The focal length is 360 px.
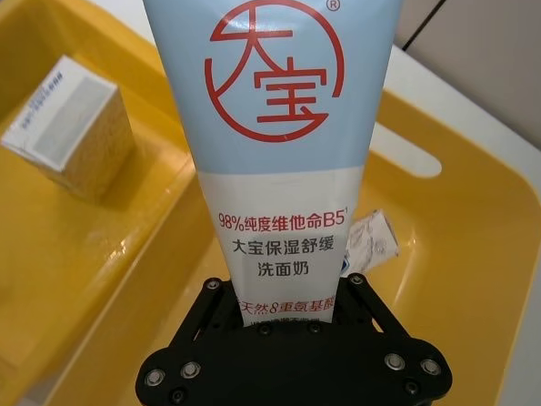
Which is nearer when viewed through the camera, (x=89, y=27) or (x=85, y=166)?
(x=85, y=166)

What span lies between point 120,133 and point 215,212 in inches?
6.82

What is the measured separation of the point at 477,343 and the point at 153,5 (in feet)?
0.797

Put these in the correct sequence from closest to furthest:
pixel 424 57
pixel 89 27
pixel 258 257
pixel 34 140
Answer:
1. pixel 258 257
2. pixel 34 140
3. pixel 89 27
4. pixel 424 57

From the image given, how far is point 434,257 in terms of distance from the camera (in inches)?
11.17

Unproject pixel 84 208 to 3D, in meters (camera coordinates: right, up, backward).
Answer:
(-0.143, -0.005, -0.274)

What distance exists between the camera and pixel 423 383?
100mm

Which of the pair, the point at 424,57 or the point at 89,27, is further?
the point at 424,57

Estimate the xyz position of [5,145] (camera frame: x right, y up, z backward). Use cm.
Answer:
(-13.8, 3.0, -18.6)

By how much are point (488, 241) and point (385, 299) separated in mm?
89

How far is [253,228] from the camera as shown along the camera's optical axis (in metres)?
0.100

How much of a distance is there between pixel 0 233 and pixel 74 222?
0.167ft

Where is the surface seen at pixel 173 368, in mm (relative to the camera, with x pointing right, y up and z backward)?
(-30, -51, -109)

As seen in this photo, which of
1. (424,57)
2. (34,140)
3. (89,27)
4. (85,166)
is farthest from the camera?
(424,57)

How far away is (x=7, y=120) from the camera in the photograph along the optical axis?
0.282 metres

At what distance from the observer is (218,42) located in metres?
0.073

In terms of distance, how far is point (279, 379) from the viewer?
0.337 ft

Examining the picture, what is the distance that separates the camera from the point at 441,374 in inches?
4.07

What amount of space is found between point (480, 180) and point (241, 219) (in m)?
0.181

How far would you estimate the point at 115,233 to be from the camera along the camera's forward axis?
274 mm

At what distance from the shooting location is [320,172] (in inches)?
3.50

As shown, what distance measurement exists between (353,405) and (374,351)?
20mm
